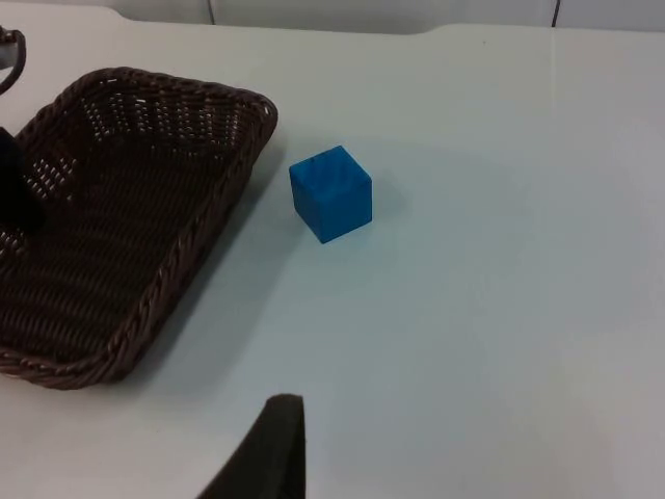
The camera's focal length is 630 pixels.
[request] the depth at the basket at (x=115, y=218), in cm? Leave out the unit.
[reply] 52.4
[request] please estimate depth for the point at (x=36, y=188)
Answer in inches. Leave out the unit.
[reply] 20.0
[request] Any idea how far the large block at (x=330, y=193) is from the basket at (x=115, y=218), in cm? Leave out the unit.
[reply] 18.3
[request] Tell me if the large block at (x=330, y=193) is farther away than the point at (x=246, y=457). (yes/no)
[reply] Yes
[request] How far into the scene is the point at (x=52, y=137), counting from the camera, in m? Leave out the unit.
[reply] 0.511
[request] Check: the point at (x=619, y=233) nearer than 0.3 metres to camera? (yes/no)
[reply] No
